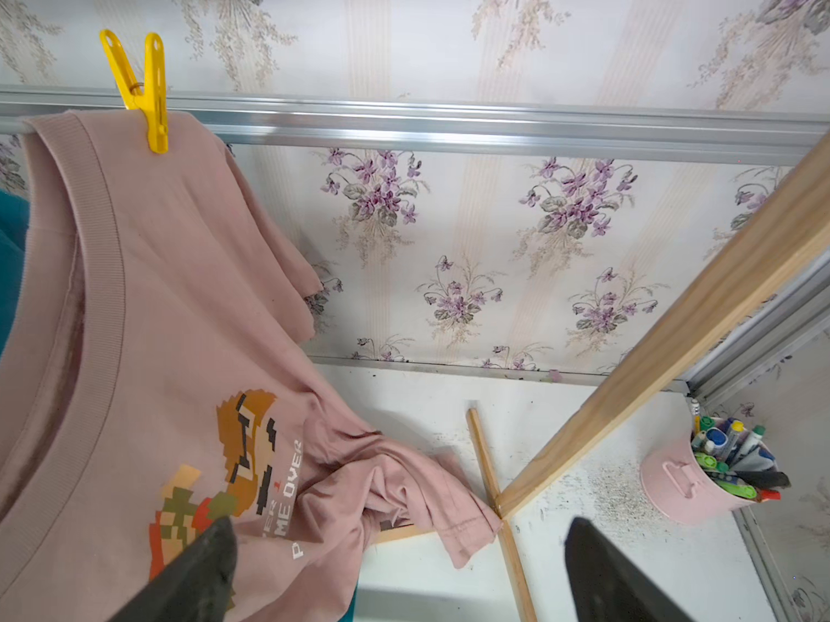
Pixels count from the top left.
* **left or right from the fingertips to the yellow clothespin at (148, 99):** Left.
* **the yellow clothespin at (148, 99) offset from the jaw tips along pointing direction:** 17.0 cm.
* **wrist-cam vertical offset from the gripper's centerline to the yellow clothespin at (148, 99):** 10.2 cm up.
